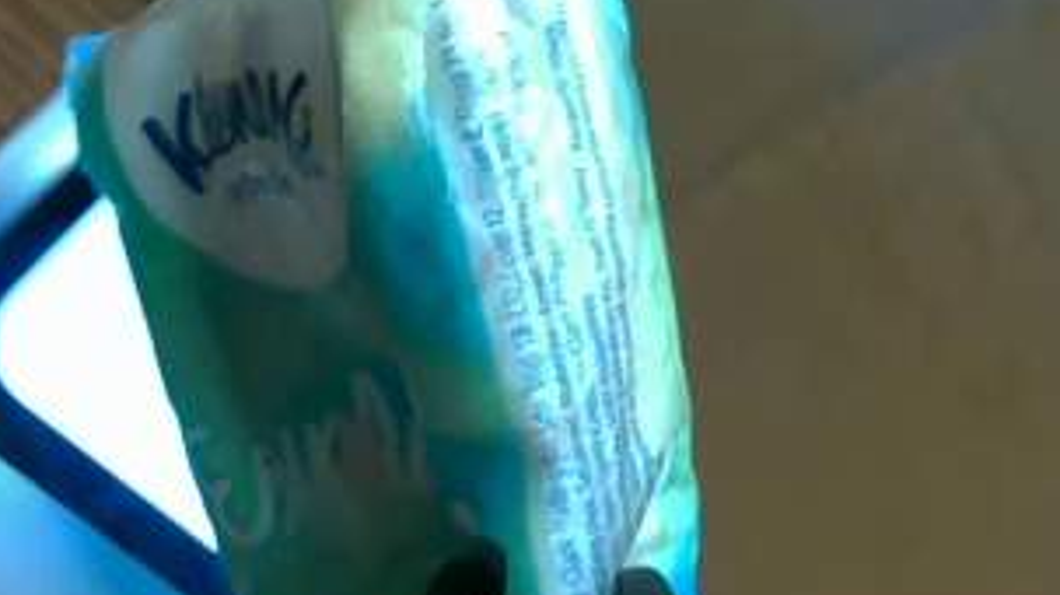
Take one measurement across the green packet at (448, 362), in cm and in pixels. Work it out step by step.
True size ≈ 4.7 cm
Edges: (175, 407), (675, 326)
Apparent size = sqrt((675 - 175)^2 + (407 - 326)^2) = 507 px
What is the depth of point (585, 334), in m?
0.087
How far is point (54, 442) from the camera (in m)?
0.137
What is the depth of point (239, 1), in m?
0.088
